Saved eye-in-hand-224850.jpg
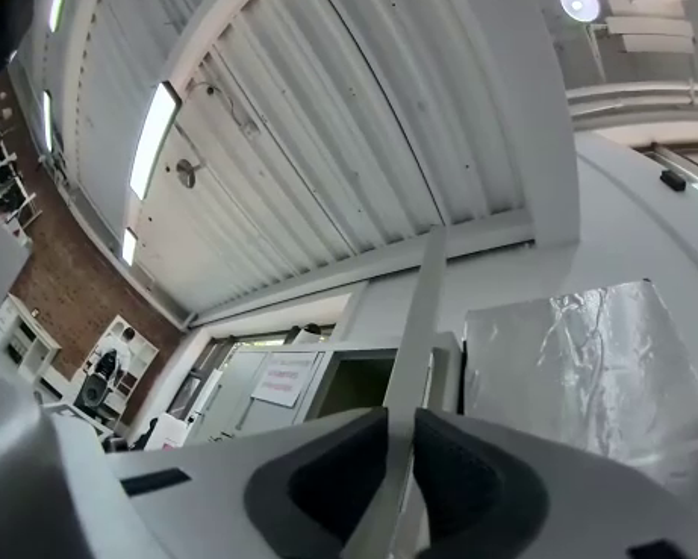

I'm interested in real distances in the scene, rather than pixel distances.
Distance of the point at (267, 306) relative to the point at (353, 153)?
179.3 cm

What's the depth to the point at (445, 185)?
117.0 cm

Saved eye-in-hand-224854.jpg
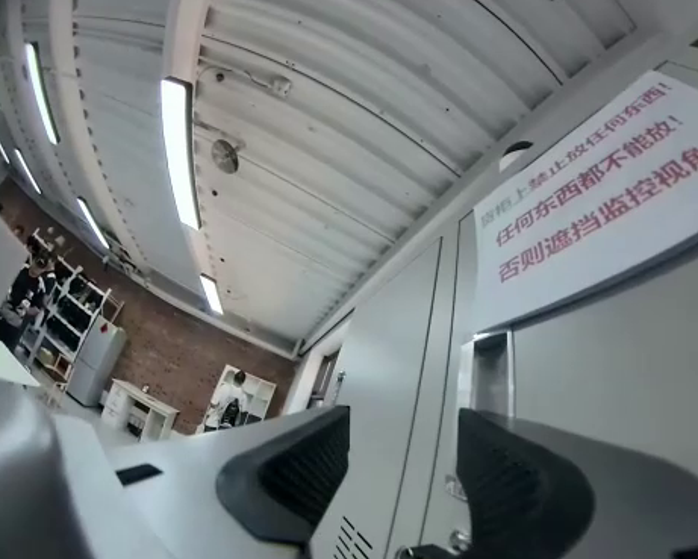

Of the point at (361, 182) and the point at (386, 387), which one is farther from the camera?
the point at (361, 182)

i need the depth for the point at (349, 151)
130.4 cm

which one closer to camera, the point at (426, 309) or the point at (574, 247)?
the point at (574, 247)

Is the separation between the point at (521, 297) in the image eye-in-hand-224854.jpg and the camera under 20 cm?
yes

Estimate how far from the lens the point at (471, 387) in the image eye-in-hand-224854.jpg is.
11.6 cm

